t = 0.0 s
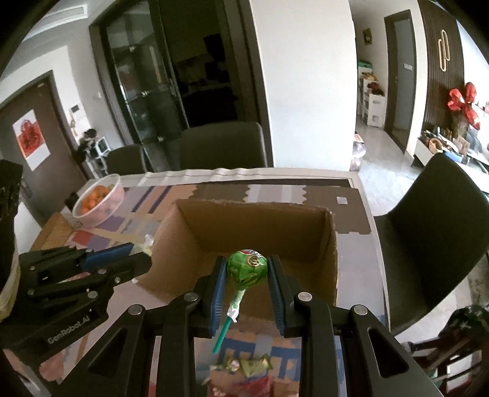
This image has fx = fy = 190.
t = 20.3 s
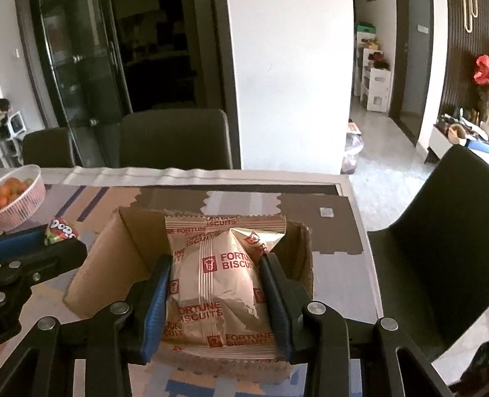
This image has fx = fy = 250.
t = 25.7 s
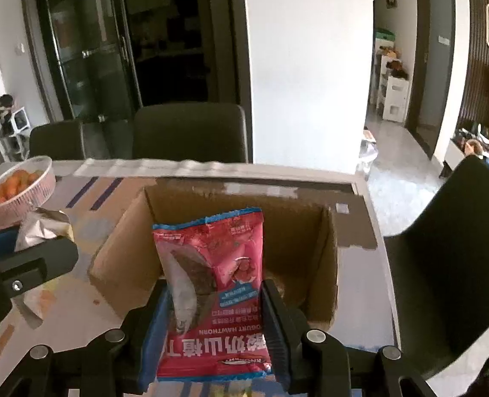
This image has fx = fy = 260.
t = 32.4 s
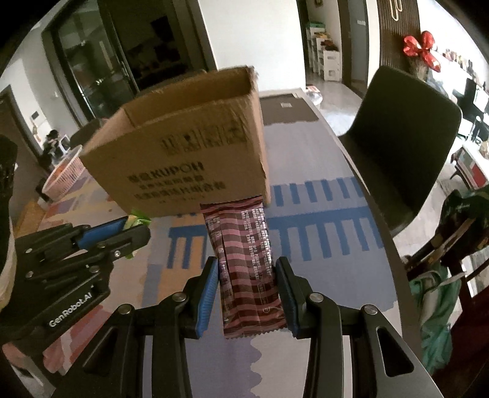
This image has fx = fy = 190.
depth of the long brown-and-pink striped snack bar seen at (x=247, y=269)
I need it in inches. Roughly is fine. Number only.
4
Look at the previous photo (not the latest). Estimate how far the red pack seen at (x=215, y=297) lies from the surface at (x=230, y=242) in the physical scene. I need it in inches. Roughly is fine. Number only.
1
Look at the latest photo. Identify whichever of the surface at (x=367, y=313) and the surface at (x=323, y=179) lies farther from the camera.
surface at (x=323, y=179)
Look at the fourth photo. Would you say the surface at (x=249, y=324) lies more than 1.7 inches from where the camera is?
Yes.
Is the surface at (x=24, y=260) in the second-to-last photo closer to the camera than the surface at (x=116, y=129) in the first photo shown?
Yes.
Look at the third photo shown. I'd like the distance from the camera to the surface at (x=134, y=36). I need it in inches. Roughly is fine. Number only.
51
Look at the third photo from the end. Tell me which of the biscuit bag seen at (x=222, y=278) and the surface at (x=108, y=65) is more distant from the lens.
surface at (x=108, y=65)
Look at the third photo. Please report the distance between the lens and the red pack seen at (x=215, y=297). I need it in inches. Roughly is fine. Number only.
4
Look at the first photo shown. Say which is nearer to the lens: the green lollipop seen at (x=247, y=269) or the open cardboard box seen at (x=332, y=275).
green lollipop
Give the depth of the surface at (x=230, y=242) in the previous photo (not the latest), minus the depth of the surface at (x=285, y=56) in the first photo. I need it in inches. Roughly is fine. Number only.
-28
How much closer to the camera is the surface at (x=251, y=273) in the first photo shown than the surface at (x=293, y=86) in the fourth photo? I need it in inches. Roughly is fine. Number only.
40
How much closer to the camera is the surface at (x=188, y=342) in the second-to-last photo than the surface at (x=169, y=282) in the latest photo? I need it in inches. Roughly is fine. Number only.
4
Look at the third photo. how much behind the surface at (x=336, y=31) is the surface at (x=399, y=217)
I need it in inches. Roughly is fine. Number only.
23
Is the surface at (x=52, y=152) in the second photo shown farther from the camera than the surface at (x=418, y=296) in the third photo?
Yes.
